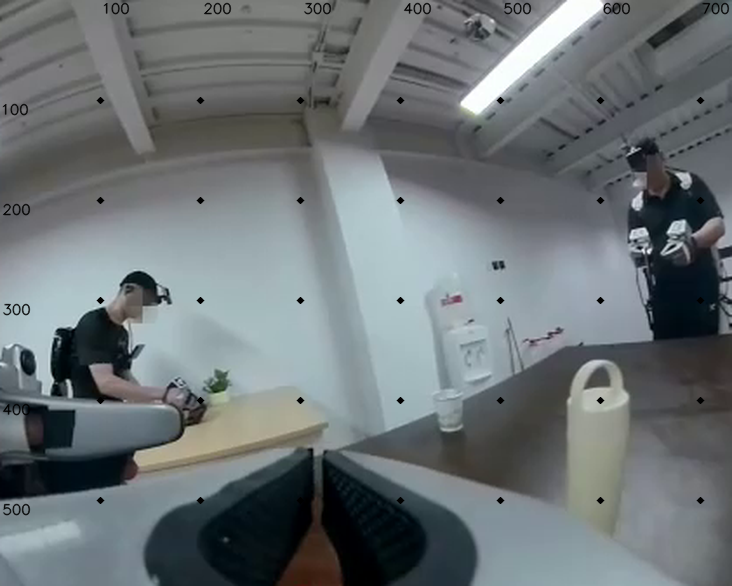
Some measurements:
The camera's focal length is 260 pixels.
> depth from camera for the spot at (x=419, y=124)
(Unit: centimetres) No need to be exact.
roughly 261 centimeters
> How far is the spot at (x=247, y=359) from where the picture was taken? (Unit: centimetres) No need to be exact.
roughly 157 centimeters
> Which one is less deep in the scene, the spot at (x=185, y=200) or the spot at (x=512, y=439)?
the spot at (x=512, y=439)
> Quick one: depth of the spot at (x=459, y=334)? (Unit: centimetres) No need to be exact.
roughly 196 centimeters
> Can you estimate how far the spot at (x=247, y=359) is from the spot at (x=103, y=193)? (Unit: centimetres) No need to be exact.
roughly 168 centimeters
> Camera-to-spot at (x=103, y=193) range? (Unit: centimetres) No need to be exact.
roughly 133 centimeters
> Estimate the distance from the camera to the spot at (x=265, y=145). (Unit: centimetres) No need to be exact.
roughly 186 centimeters
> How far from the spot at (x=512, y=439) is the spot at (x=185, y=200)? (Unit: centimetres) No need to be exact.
roughly 217 centimeters
